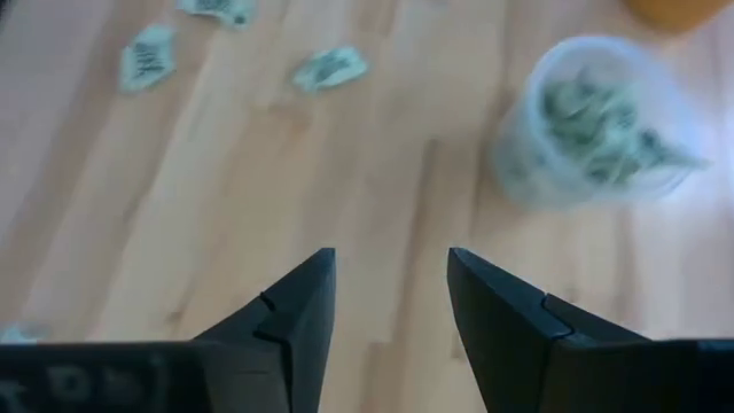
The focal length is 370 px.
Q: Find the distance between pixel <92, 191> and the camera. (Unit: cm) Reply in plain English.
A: Estimated at 24.0 centimeters.
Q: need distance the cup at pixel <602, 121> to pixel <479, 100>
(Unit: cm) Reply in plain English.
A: Just about 10.4 centimeters.
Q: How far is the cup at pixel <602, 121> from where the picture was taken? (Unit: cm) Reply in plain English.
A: Close to 21.6 centimeters.
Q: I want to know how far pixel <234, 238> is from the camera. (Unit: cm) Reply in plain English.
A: It's 24.6 centimeters away.
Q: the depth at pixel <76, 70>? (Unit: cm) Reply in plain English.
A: 25.8 centimeters, roughly.
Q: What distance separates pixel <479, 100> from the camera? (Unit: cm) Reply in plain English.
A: Estimated at 30.3 centimeters.
